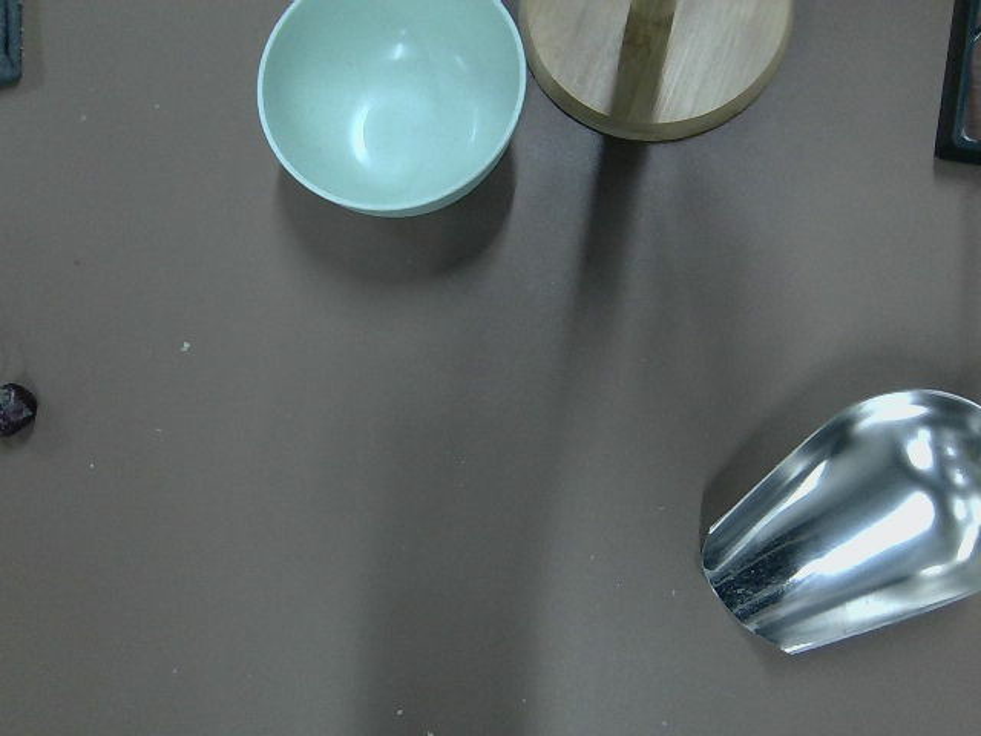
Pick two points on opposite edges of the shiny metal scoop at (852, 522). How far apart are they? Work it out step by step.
Real span ≈ 9.5 cm
Edges: (822, 428), (886, 623)
Span in pixels = √((886 − 822)² + (623 − 428)²) = 205 px
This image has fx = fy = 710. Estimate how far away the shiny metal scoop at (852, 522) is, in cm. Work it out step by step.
Distance = focal length × real span / span in pixels = 710 × 9.5 / 205 = 32.9 cm
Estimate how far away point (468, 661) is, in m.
0.36
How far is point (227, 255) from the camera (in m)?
0.40
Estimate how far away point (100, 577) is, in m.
0.39
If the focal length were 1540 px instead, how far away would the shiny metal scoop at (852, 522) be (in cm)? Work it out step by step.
Distance = focal length × real span / span in pixels = 1540 × 9.5 / 205 = 71.4 cm
